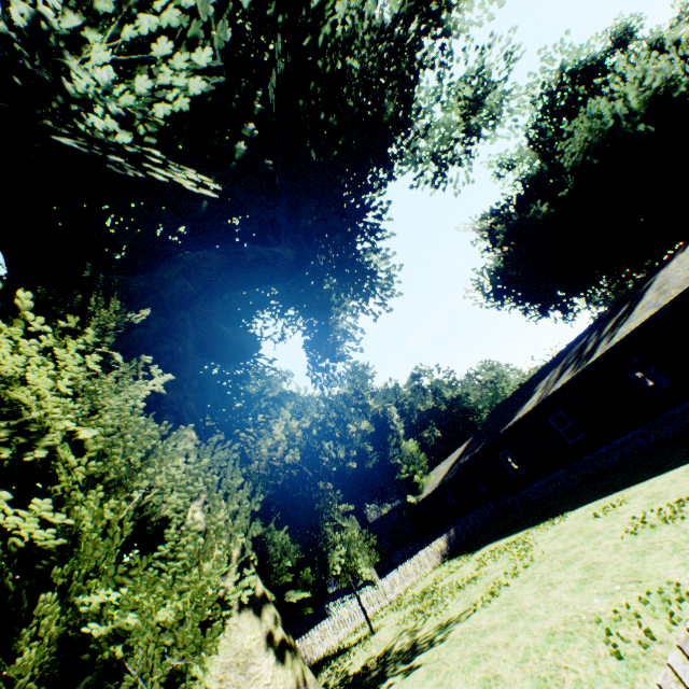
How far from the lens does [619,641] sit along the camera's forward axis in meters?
5.33

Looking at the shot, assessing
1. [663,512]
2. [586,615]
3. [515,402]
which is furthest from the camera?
[515,402]

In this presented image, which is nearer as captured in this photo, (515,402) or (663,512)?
(663,512)

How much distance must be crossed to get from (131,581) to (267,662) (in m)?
3.97

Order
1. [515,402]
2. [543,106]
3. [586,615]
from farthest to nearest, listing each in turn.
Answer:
[543,106] → [515,402] → [586,615]

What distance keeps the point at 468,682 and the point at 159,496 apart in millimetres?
7300

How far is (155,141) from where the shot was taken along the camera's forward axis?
7035mm

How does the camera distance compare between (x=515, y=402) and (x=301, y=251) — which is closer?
(x=301, y=251)

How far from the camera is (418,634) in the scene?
41.1 feet

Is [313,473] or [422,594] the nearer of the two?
[422,594]

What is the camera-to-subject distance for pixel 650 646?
4.83 m

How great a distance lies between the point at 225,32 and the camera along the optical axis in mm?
10180

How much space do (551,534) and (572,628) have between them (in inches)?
320

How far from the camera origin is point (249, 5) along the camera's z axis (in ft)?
40.7

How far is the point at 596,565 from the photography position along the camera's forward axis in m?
8.30

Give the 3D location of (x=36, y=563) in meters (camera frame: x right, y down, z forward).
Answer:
(-2.99, 2.12, 3.34)

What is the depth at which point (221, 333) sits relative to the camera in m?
14.6

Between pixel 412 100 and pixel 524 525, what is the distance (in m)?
24.0

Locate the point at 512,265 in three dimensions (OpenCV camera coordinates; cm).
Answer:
(1599, -751, 3269)

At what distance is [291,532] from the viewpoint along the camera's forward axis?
4472cm

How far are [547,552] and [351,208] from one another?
14.5m

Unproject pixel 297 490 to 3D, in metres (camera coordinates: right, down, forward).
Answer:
(-5.71, 17.80, 42.03)

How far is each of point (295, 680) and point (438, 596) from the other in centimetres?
1152
